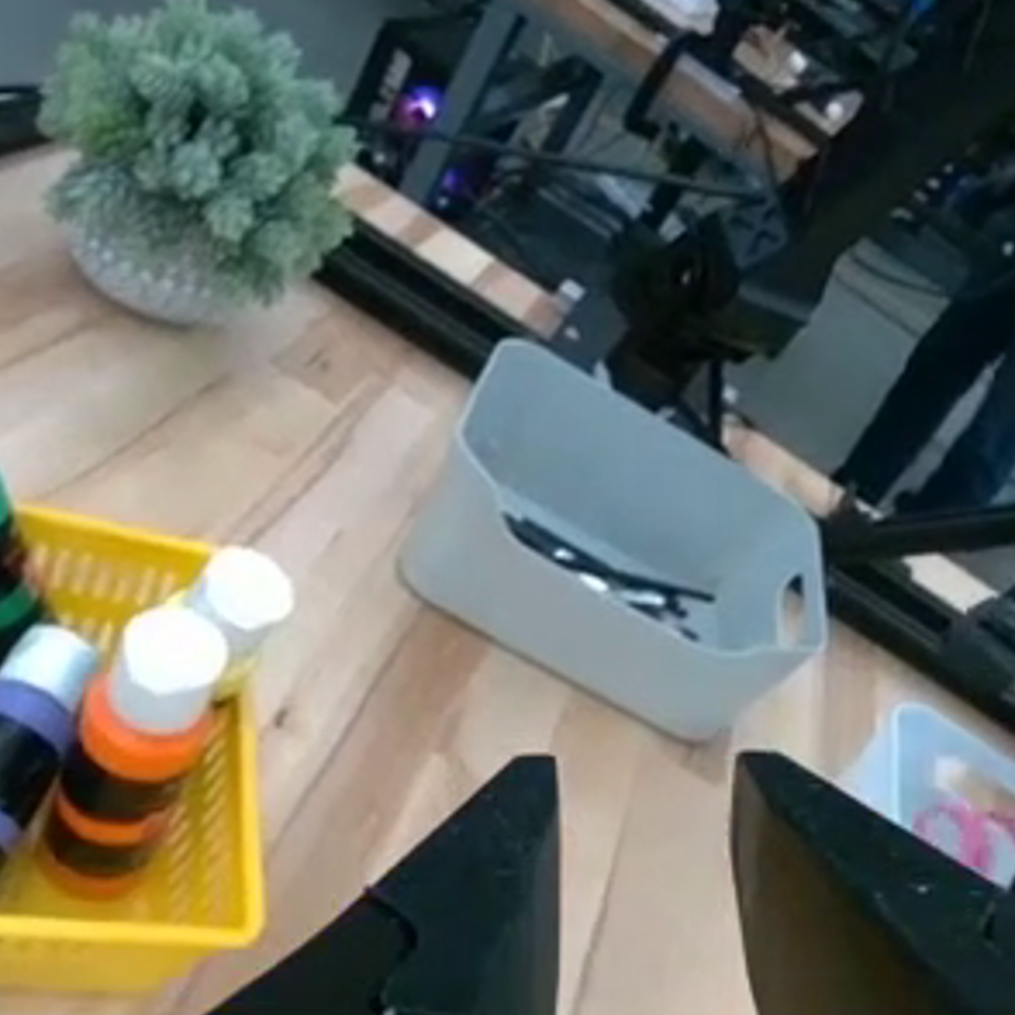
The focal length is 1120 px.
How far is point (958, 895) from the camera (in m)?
0.07
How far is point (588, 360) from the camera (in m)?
0.72
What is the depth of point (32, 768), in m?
0.32
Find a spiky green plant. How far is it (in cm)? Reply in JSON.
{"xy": [212, 139], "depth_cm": 48.8}
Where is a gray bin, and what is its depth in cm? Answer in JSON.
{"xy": [571, 464], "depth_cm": 61.0}
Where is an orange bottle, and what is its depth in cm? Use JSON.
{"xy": [150, 706], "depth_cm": 28.9}
